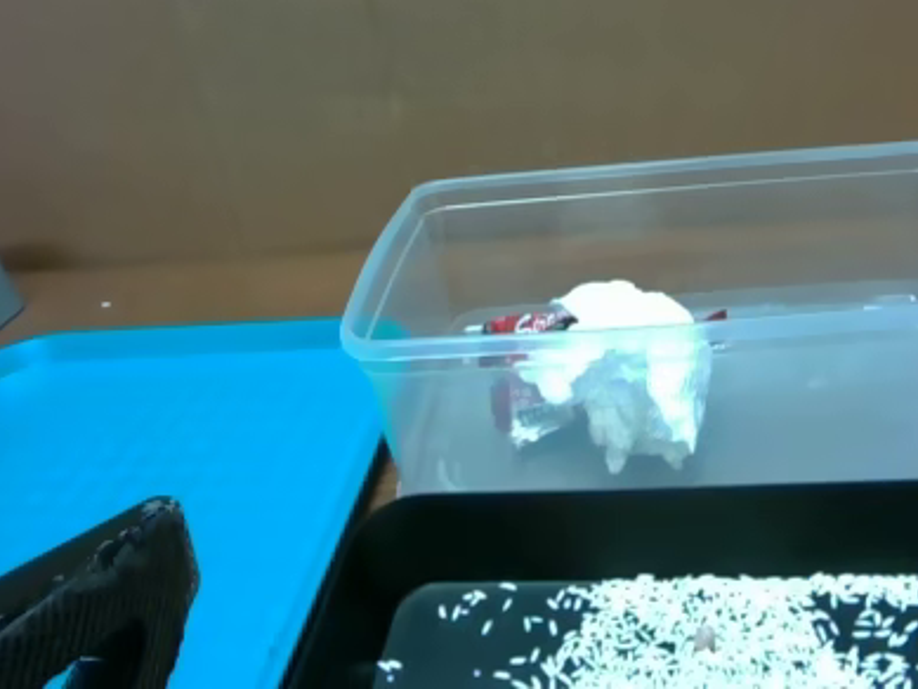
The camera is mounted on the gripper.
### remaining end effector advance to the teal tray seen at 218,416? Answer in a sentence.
The gripper's remaining advance to be level with the teal tray seen at 218,416 is 0.293 metres.

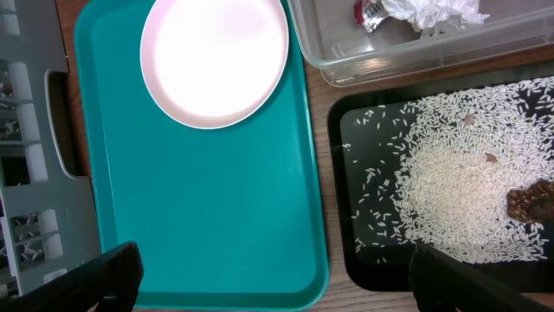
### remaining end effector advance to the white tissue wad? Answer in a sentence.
The gripper's remaining advance to be level with the white tissue wad is 0.175 metres.

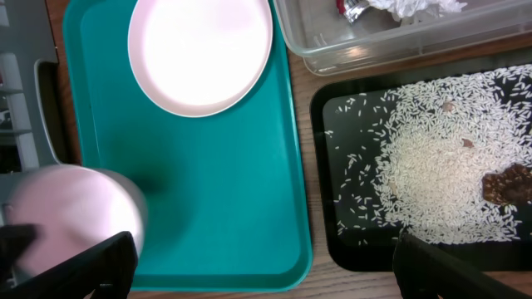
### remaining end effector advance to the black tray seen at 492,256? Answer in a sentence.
The gripper's remaining advance to be level with the black tray seen at 492,256 is 0.126 metres.

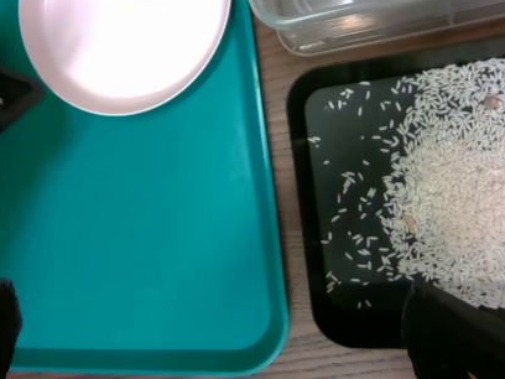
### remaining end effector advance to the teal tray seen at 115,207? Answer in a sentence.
The gripper's remaining advance to be level with the teal tray is 0.226 metres.

